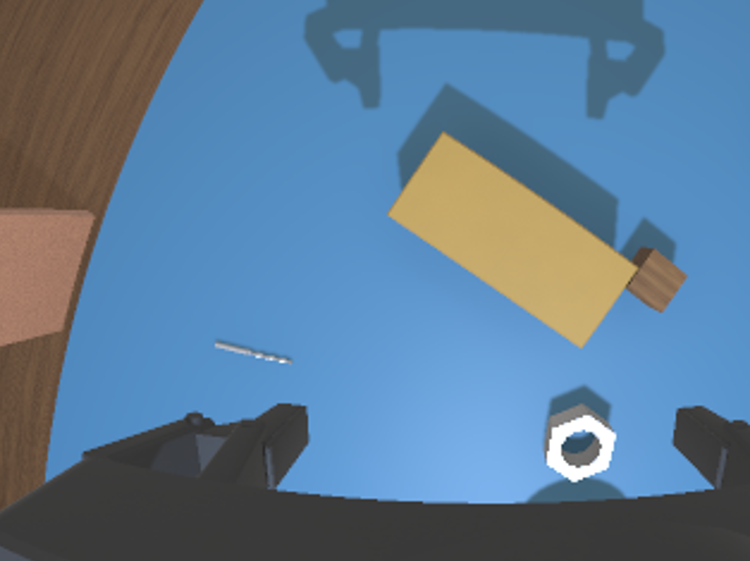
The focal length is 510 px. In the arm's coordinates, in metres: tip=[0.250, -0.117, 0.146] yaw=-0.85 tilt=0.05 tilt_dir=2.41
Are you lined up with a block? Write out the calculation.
Block: at (512, 239)
Going straight down, the gripper lands at: (492, 320)
Offset right in the picture ~ 0.008 m
Offset up in the picture ~ 0.049 m
Picture right, in the arm's axes = (cos(yaw), sin(yaw)) = (cos(-0.85), sin(-0.85)) = (0.660, -0.751)
Picture up, in the arm's axes = (-sin(yaw), cos(yaw)) = (0.751, 0.660)
Move = offset right * picture right + offset up * picture up = 0.008 * (0.660, -0.751) + 0.049 * (0.751, 0.660) = (0.042, 0.026) m
Target = tip + move = (0.250, -0.117) + (0.042, 0.026) = (0.292, -0.091) m
Distance to move = sqrt(0.042**2 + 0.026**2) = 0.049 m
Lined up (within 0.02 m)? 0.049 >= 0.02, so no
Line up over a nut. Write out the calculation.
Nut: at (586, 457)
Going straight down, the gripper lands at: (492, 320)
Offset right in the picture ~ 0.061 m
Offset up in the picture ~ -0.083 m
Picture right, in the arm's axes = (cos(yaw), sin(yaw)) = (cos(-0.85), sin(-0.85)) = (0.660, -0.751)
Picture up, in the arm's axes = (-sin(yaw), cos(yaw)) = (0.751, 0.660)
Move = offset right * picture right + offset up * picture up = 0.061 * (0.660, -0.751) + (-0.083) * (0.751, 0.660) = (-0.022, -0.101) m
Target = tip + move = (0.250, -0.117) + (-0.022, -0.101) = (0.228, -0.218) m
Distance to move = sqrt((-0.022)**2 + (-0.101)**2) = 0.103 m
Already lined up (within 0.02 m)? 0.103 >= 0.02, so no
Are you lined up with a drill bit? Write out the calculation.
Drill bit: at (249, 352)
Going straight down, the gripper lands at: (492, 320)
Offset right in the picture ~ -0.155 m
Offset up in the picture ~ -0.026 m
Picture right, in the arm's axes = (cos(yaw), sin(yaw)) = (cos(-0.85), sin(-0.85)) = (0.660, -0.751)
Picture up, in the arm's axes = (-sin(yaw), cos(yaw)) = (0.751, 0.660)
Move = offset right * picture right + offset up * picture up = -0.155 * (0.660, -0.751) + (-0.026) * (0.751, 0.660) = (-0.122, 0.099) m
Target = tip + move = (0.250, -0.117) + (-0.122, 0.099) = (0.128, -0.018) m
Distance to move = sqrt((-0.122)**2 + 0.099**2) = 0.157 m
Lined up (within 0.02 m)? 0.157 >= 0.02, so no
